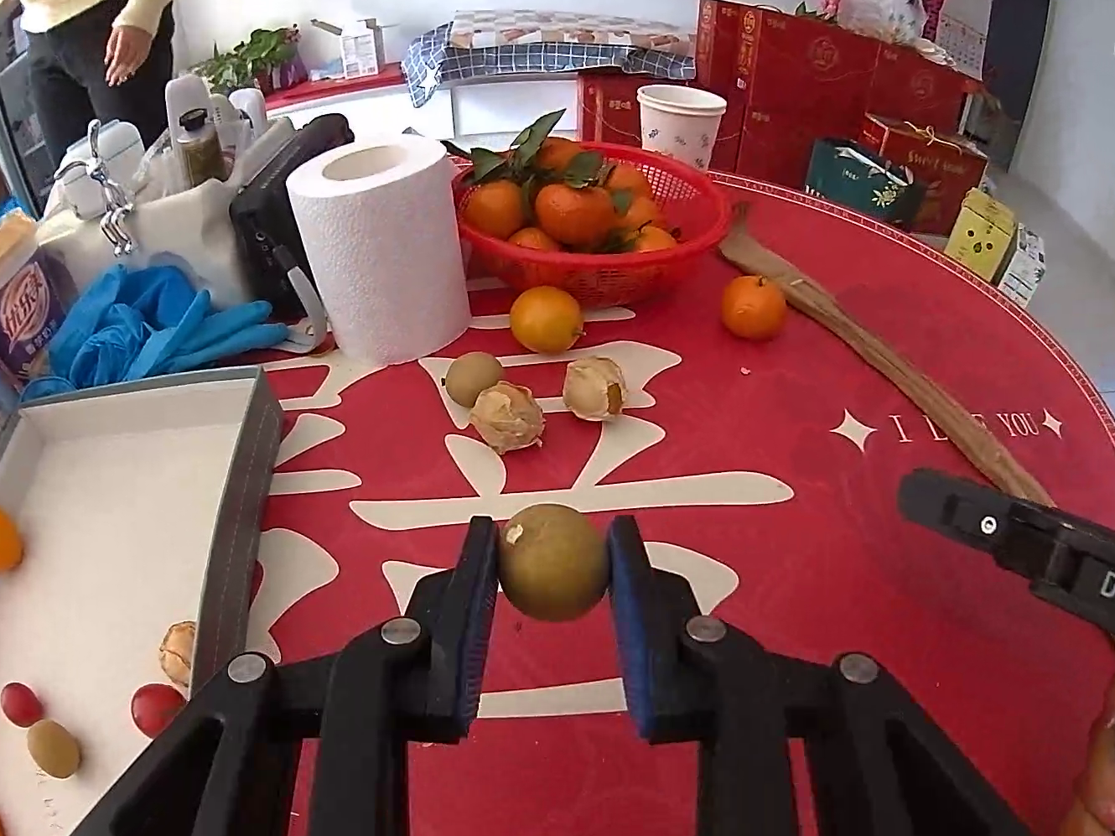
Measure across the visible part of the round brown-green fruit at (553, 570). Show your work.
Physical size ≈ 2.7 cm
Edge pixels: (550, 621), (558, 504)
Size in the image = √((558 − 550)² + (621 − 504)²) = 117 px
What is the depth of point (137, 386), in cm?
20.6
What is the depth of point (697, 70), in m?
1.28
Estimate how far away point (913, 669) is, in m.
0.15
